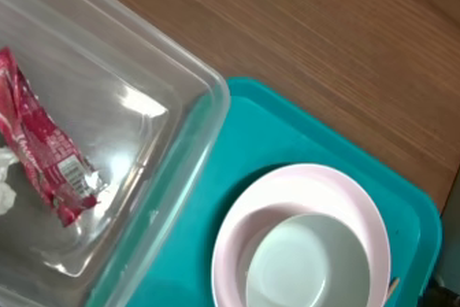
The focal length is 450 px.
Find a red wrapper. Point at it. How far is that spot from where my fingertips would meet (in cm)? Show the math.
Where the fingertips would meet: at (201, 304), depth ≈ 9.5 cm
Red wrapper: at (59, 172), depth ≈ 33.7 cm
Ahead = object depth − fingertip depth = 33.7 − 9.5 = 24.2 cm
Right of the fingertips ≈ -11.0 cm
Down from the fingertips ≈ -1.5 cm
Total distance = √(ahead² + right² + down²) = √(24.2² + (-11.0)² + (-1.5)²) = 26.6 cm
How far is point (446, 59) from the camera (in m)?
0.51
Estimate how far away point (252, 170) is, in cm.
41.2
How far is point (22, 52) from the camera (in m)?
0.35
